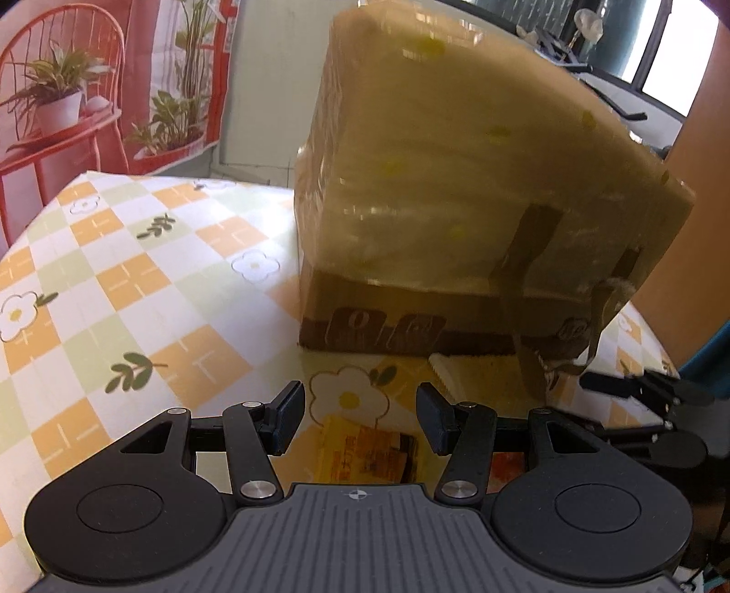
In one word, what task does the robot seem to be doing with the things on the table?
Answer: Packing
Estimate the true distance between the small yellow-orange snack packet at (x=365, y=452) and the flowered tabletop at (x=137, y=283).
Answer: 8.6 in.
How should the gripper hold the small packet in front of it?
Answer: Gently, without crushing it
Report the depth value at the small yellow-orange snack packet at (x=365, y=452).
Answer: 7.5 in.
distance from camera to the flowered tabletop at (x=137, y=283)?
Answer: 9.3 in.
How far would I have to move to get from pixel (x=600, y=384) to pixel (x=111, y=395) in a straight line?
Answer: 15.2 in.
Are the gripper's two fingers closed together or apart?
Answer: The gripper's two fingers are apart, with a gap between them.
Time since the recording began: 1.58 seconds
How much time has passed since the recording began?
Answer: 1.58 seconds
